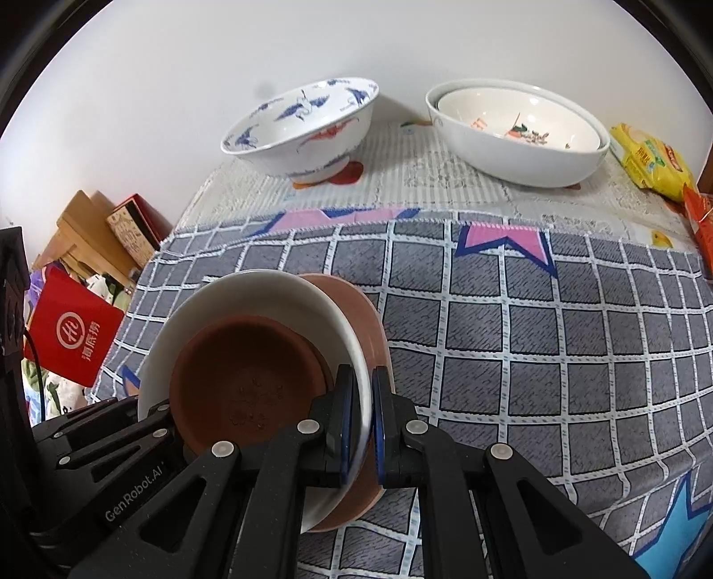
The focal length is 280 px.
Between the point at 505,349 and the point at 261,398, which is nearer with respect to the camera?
the point at 261,398

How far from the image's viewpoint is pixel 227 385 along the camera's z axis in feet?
0.394

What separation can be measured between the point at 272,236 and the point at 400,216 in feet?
0.366

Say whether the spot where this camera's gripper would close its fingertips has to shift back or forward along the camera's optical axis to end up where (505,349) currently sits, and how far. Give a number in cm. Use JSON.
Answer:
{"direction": "forward", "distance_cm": 2.4}

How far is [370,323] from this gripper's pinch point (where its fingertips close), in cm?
2.7

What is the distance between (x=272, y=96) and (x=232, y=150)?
14.9 centimetres

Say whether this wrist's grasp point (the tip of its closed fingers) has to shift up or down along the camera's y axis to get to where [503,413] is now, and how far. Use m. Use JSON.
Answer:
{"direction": "down", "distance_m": 0.027}

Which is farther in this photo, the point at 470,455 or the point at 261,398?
the point at 261,398

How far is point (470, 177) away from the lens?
0.235m

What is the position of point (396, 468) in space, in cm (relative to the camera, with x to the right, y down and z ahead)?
(1.0, 4.6, 6.6)

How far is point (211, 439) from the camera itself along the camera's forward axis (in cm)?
9.9

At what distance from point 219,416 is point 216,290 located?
6.6 cm

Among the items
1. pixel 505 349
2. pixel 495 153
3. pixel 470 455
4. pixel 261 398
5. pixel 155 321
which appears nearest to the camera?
pixel 470 455

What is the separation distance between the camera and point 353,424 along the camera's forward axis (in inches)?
3.48

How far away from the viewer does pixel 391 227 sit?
0.644ft

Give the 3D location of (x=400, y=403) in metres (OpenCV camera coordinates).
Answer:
(0.013, 0.035, 0.091)

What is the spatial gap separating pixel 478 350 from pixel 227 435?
5.81 inches

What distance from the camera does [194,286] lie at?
0.763 feet

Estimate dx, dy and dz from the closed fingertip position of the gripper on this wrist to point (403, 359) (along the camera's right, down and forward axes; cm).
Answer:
(2.4, -0.2, 3.4)

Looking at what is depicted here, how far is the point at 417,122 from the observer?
0.308 m

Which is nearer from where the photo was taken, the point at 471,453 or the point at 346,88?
the point at 471,453

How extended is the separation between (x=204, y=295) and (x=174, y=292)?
157 mm

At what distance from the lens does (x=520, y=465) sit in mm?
58

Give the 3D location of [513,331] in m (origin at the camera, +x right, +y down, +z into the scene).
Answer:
(0.097, 0.018, 0.157)

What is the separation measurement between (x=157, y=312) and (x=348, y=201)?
23.3 centimetres

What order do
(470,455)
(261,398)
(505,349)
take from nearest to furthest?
(470,455), (261,398), (505,349)

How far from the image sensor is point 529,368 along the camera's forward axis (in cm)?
14.3
